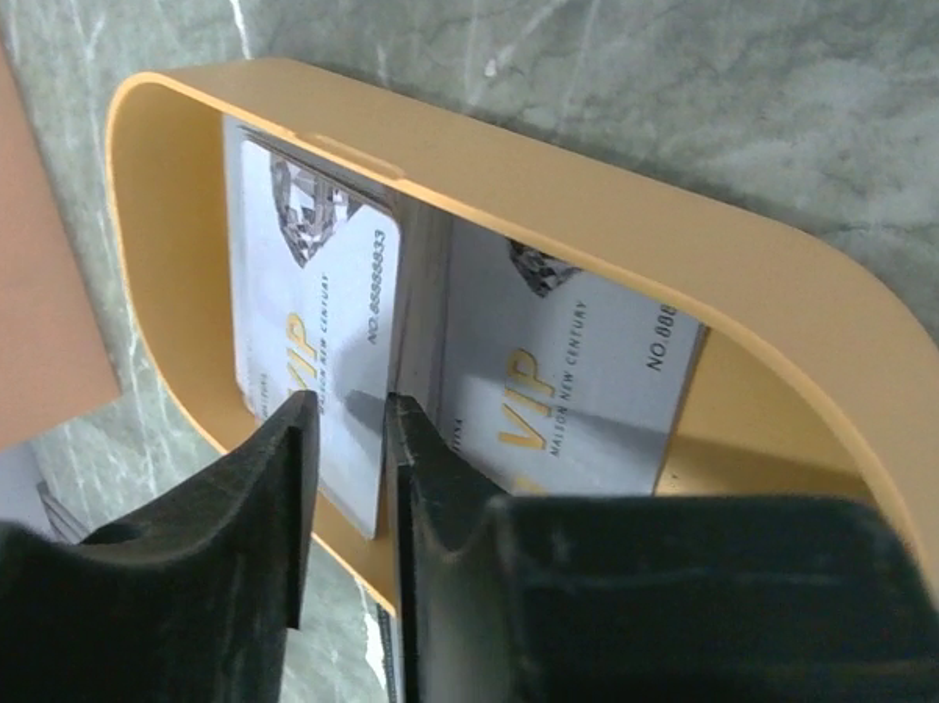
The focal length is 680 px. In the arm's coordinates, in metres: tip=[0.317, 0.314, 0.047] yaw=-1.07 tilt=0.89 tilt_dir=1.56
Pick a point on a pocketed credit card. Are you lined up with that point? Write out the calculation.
Pocketed credit card: at (567, 347)
Where the gripper would land, going straight down: (366, 403)
Gap right in the picture ≈ 0.032 m
Gap up in the picture ≈ 0.018 m
Picture right, in the arm's axes = (cos(yaw), sin(yaw)) = (cos(-1.07), sin(-1.07)) = (0.480, -0.877)
Picture up, in the arm's axes = (-sin(yaw), cos(yaw)) = (0.877, 0.480)
Move = gap right × picture right + gap up × picture up = 0.032 × (0.480, -0.877) + 0.018 × (0.877, 0.480) = (0.031, -0.019) m
New position = tip + move = (0.317, 0.314) + (0.031, -0.019) = (0.348, 0.295) m
Distance to move = √(0.031² + (-0.019)²) = 0.036 m
Lined up (within 0.02 m)? 0.036 ≥ 0.02, so no
